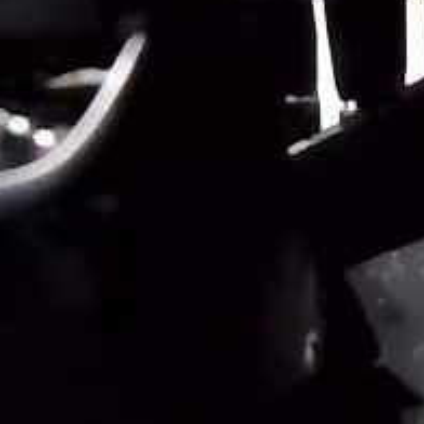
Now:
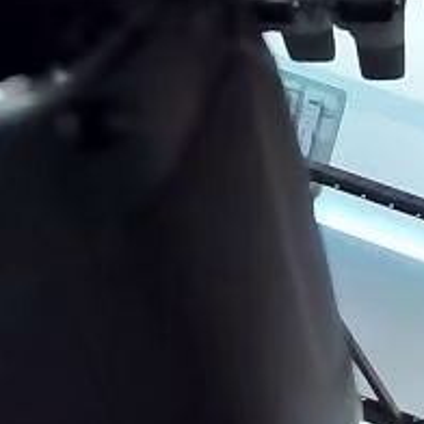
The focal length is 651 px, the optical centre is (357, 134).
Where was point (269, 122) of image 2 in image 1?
moved
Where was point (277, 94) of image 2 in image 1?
moved
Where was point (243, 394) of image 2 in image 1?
moved
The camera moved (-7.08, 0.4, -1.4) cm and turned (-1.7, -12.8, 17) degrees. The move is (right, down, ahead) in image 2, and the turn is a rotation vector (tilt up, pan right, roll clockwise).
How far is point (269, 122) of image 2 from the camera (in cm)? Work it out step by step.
Match in image 1: it moved, so can't triangulate
Depth ≈ 5.8 cm
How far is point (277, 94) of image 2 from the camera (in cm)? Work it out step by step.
Match in image 1: it moved, so can't triangulate
Depth ≈ 6.1 cm
